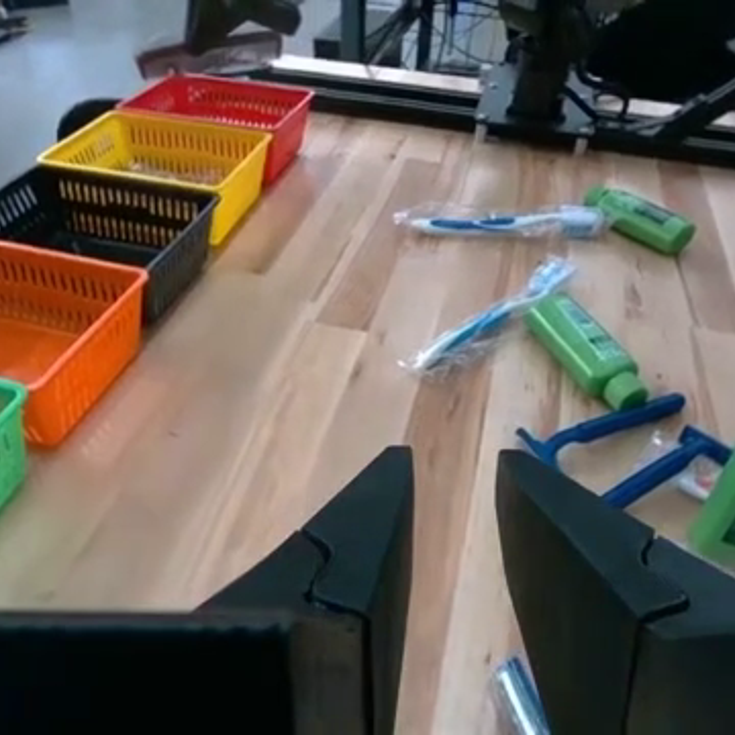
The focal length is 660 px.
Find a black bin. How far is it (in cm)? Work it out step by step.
Pixel: (76, 213)
Opposite edges: (14, 182), (200, 269)
Apparent size = sqrt((200 - 14)**2 + (269 - 182)**2) = 205 px
Real size ~ 15.7 cm
Distance from the camera = focal length * real size / apparent size = 660 * 15.7 / 205 = 50.5 cm
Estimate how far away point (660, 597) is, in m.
0.06
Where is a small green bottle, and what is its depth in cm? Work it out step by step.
Pixel: (640, 217)
Opposite edges: (586, 194), (689, 242)
Apparent size = sqrt((689 - 586)**2 + (242 - 194)**2) = 114 px
Real size ~ 10.2 cm
Distance from the camera = focal length * real size / apparent size = 660 * 10.2 / 114 = 59.1 cm
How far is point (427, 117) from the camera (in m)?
0.75
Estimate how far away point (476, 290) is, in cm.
50.0
